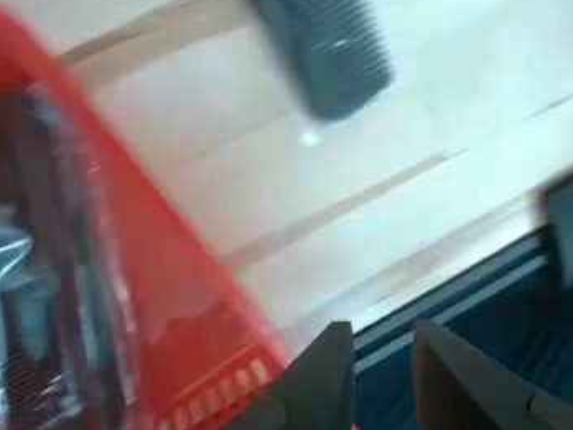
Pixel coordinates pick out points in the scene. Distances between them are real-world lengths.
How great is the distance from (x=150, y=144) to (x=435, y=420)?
0.403ft

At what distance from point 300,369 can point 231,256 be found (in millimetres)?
119

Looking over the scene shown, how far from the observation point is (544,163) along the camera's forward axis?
0.706ft

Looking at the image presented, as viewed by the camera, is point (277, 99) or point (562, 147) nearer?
point (277, 99)

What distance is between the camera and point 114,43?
0.512 feet

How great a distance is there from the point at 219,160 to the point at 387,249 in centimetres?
7.8

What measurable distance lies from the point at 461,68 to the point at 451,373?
0.458 ft

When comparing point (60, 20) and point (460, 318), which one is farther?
point (460, 318)

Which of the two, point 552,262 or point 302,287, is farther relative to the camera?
point 552,262

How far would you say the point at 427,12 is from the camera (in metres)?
0.175

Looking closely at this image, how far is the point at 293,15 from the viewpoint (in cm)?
16.4

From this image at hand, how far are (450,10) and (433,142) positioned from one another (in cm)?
4.6

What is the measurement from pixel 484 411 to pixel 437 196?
0.501ft

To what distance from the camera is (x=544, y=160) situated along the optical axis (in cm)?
21.4

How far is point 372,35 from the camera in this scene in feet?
0.569

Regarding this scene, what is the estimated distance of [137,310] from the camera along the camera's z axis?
19.0cm

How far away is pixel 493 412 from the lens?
0.063 meters

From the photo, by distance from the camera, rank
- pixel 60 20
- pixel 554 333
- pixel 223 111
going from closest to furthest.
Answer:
pixel 60 20 < pixel 223 111 < pixel 554 333

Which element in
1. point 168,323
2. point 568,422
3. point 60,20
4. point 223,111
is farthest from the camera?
point 168,323

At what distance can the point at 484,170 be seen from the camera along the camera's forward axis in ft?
0.686

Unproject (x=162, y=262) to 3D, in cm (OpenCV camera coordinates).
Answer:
(-4.1, 1.6, 18.5)

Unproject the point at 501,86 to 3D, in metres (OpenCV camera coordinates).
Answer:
(0.080, -0.048, 0.194)

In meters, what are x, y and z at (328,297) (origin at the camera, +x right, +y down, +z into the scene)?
(0.017, 0.034, 0.216)
